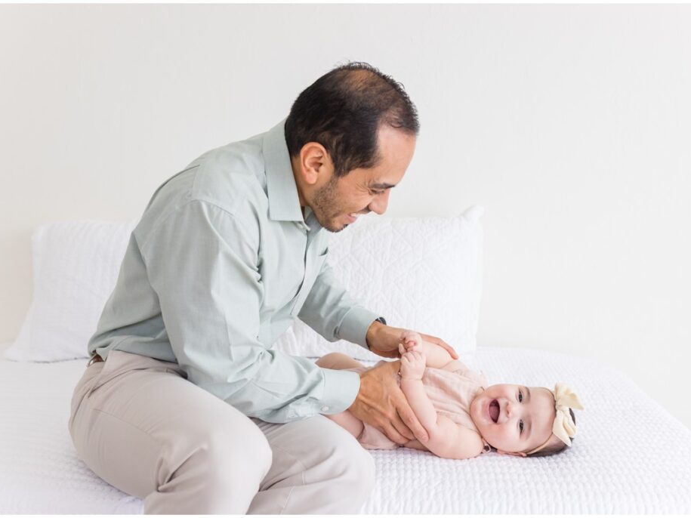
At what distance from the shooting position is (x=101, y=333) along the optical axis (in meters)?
1.37

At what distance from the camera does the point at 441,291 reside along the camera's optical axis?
1940 mm

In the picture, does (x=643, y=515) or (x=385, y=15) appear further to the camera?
(x=385, y=15)

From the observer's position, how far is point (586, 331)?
7.14 feet

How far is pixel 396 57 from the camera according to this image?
2103 millimetres

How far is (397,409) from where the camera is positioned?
4.54 feet

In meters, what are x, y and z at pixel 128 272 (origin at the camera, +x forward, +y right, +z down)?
(1.31, -0.40, 0.03)

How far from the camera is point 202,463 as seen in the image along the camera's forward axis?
107cm

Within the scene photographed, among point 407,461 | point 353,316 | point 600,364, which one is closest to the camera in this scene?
point 407,461

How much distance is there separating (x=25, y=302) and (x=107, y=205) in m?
0.45

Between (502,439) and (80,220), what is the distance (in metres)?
1.49

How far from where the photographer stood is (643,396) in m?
1.75

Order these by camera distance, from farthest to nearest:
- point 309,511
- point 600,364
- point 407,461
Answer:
1. point 600,364
2. point 407,461
3. point 309,511

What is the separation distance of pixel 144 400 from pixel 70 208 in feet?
4.17

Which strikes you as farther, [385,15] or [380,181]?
[385,15]

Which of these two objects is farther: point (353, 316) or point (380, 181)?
point (353, 316)

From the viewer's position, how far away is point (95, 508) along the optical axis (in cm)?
122

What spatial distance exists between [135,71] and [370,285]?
100 cm

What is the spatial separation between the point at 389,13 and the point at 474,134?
1.45ft

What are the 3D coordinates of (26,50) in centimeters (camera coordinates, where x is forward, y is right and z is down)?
(222, -100, -65)

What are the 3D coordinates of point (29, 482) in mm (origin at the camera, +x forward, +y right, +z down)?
(1271, -566, 402)

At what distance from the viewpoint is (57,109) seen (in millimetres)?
2224

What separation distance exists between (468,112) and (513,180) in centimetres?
25
